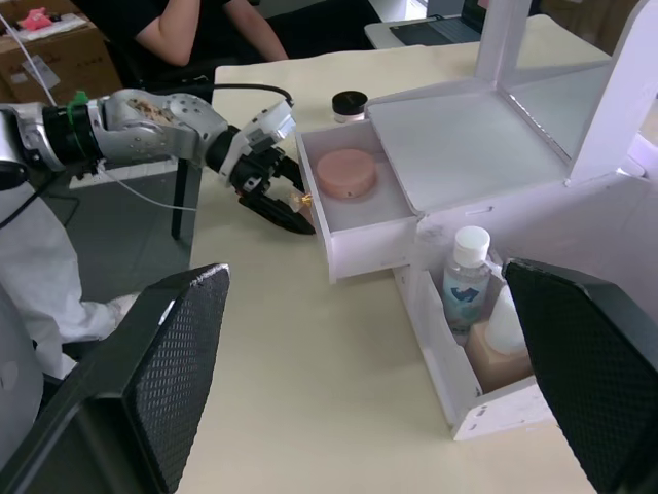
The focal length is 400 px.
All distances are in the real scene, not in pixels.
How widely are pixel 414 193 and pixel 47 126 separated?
1.138 feet

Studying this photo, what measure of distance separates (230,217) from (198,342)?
389 mm

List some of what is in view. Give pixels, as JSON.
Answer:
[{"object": "seated person", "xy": [207, 31]}]

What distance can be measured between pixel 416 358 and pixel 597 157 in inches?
7.84

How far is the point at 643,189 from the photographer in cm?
30.1

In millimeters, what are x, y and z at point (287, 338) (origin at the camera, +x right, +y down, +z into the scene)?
(-36, 84, 351)

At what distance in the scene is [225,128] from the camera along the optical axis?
41.8 centimetres

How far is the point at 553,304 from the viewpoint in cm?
8.2

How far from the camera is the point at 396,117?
366mm

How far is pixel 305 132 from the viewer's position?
1.250ft

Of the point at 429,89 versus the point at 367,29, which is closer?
the point at 429,89

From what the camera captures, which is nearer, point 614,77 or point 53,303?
point 614,77

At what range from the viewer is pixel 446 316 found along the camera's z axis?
308 mm

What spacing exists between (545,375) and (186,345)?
0.243 feet

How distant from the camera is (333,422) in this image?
301mm

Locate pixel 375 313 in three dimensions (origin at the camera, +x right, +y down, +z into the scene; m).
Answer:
(0.043, 0.065, 0.367)

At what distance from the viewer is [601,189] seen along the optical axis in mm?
294
